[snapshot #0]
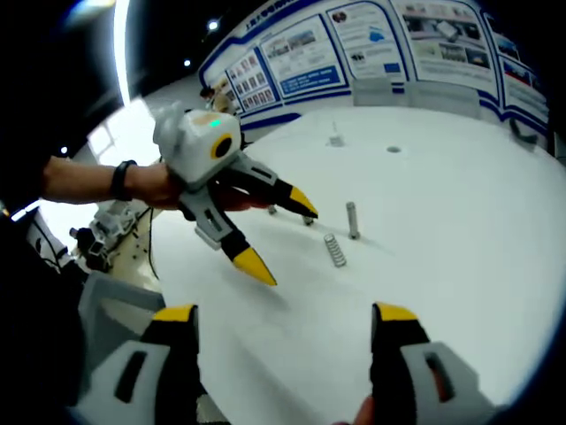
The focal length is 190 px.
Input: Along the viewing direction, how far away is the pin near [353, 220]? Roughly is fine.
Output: 0.23 meters.
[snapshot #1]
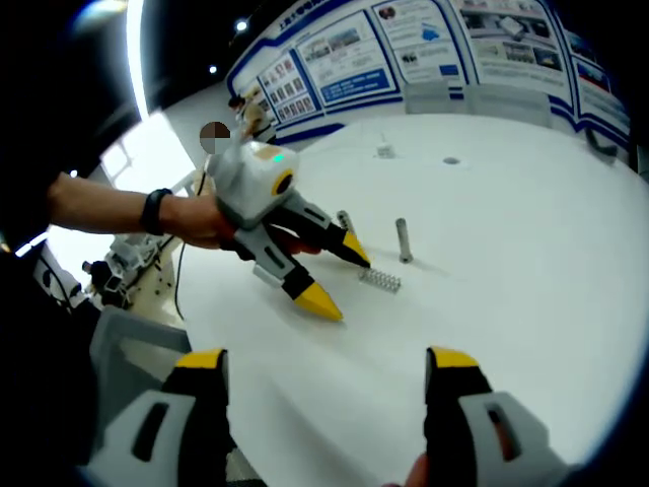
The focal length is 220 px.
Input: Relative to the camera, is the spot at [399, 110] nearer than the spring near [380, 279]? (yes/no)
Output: No.
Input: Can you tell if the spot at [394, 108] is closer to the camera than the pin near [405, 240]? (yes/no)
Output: No.
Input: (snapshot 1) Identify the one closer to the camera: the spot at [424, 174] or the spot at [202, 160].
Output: The spot at [424, 174].
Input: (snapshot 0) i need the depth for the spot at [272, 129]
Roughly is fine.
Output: 3.14 meters.
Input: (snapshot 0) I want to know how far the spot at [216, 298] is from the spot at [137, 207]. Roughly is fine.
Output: 4.57 meters.
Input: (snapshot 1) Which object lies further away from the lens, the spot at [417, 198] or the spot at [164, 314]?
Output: The spot at [164, 314].
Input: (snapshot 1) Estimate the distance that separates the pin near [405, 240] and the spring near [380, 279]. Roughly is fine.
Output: 0.05 meters.
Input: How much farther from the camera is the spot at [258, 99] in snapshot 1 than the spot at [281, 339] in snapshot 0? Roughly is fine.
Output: 2.84 meters.
